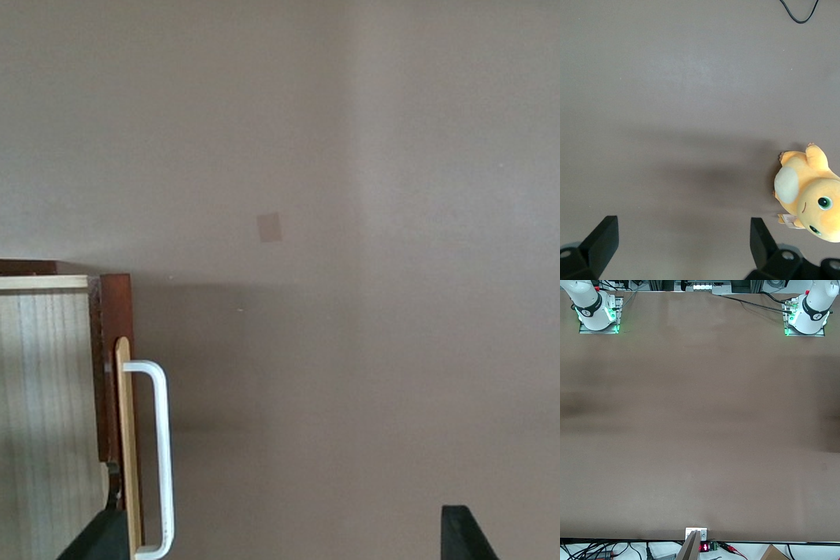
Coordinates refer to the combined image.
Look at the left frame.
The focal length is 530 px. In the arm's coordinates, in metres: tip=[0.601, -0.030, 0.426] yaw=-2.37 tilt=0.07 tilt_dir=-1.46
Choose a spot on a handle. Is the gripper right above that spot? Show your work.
Handle: pixel (163, 456)
Spot straight below the gripper: (291, 326)
Gap right in the image ~ -0.106 m
Gap up in the image ~ -0.088 m
Image right, in the arm's axes = (cos(yaw), sin(yaw)) = (cos(-2.37), sin(-2.37)) = (-0.717, -0.697)
Image up, in the arm's axes = (-sin(yaw), cos(yaw)) = (0.697, -0.717)
Move = gap right * image right + gap up * image up = -0.106 * (-0.717, -0.697) + (-0.088) * (0.697, -0.717) = (0.015, 0.137) m
New position = tip + move = (0.601, -0.030) + (0.015, 0.137) = (0.616, 0.107) m
Length of the move = sqrt(0.015**2 + 0.137**2) = 0.138 m
Lined up (within 0.02 m)? 0.138 >= 0.02, so no
